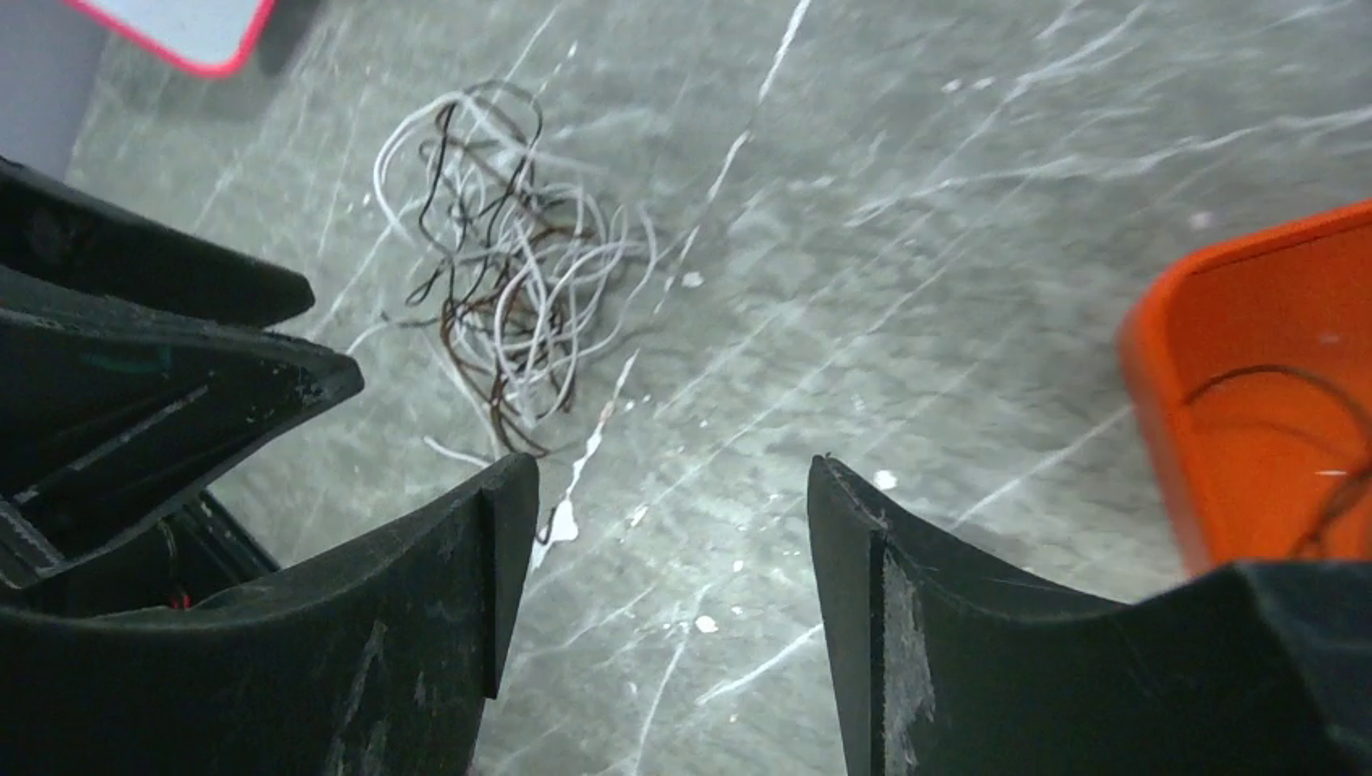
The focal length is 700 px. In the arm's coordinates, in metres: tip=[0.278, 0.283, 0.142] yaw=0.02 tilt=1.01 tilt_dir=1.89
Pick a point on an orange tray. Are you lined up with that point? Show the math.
Orange tray: at (1264, 299)
Where the gripper would land if lowered straight down: (831, 458)
Gap right in the picture ~ 0.135 m
Gap up in the picture ~ 0.049 m
Picture right, in the arm's axes = (cos(yaw), sin(yaw)) = (cos(0.02), sin(0.02)) = (1.000, 0.020)
Picture up, in the arm's axes = (-sin(yaw), cos(yaw)) = (-0.020, 1.000)
Move = gap right * picture right + gap up * picture up = 0.135 * (1.000, 0.020) + 0.049 * (-0.020, 1.000) = (0.134, 0.052) m
Target = tip + move = (0.278, 0.283) + (0.134, 0.052) = (0.412, 0.335) m
Distance to move = sqrt(0.134**2 + 0.052**2) = 0.144 m
Lined up (within 0.02 m)? 0.144 >= 0.02, so no
